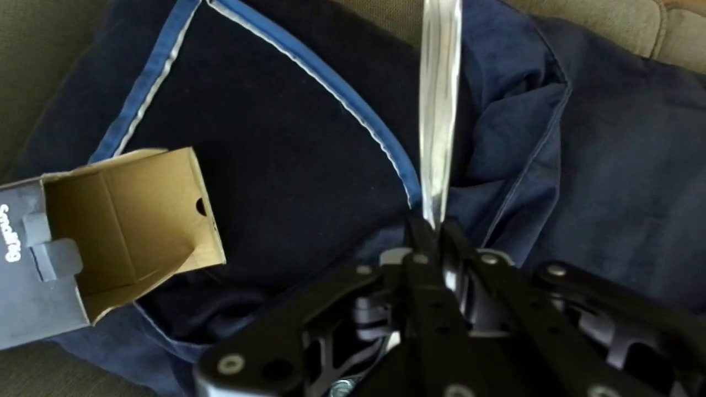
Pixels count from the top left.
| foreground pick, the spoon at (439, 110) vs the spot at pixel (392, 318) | spot at pixel (392, 318) |
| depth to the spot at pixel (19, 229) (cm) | 22 |
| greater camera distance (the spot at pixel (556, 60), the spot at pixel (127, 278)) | spot at pixel (556, 60) |
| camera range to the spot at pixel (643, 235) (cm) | 30 |
